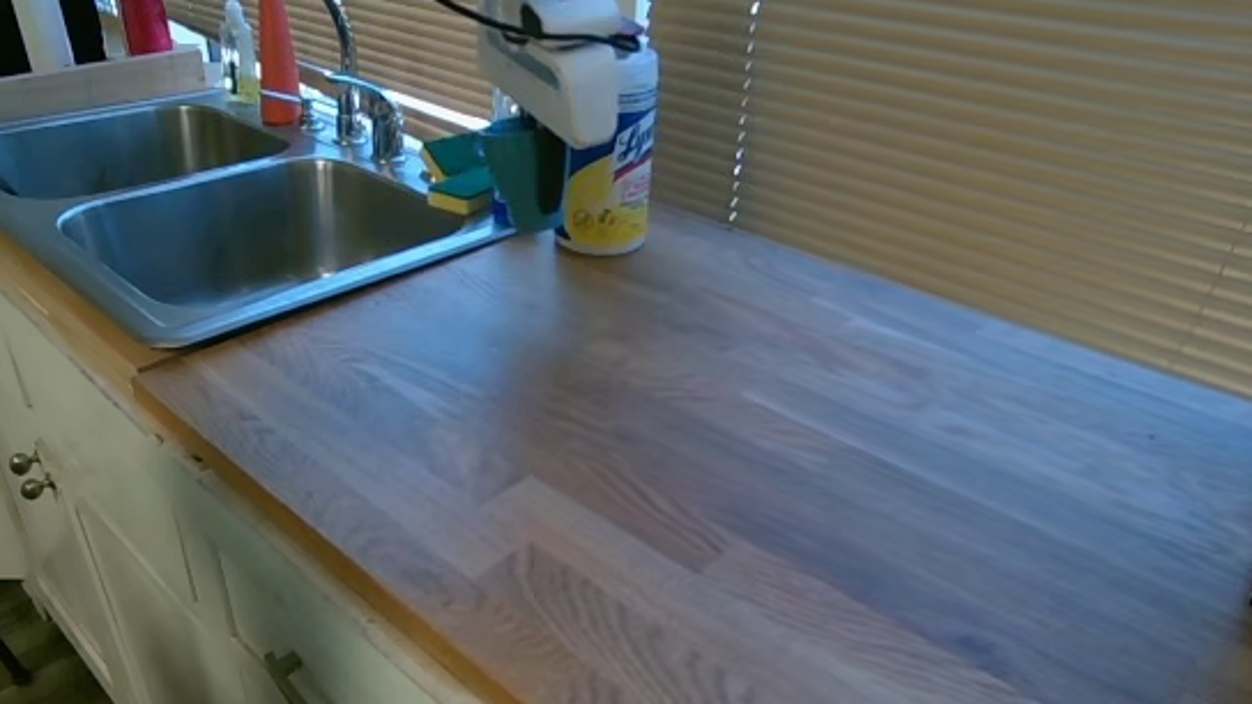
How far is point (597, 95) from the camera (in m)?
0.689
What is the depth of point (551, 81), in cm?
71.9
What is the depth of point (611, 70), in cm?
68.5
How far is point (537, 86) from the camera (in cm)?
74.6
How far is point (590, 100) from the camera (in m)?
0.688
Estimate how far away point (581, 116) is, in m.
0.692
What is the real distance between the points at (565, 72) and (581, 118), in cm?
3.6
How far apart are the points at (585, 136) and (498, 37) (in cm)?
16.5
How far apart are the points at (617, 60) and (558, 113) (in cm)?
6.6
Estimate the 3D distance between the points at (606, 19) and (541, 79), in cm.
8.2
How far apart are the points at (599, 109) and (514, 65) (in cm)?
12.4
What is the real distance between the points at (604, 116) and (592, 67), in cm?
3.8
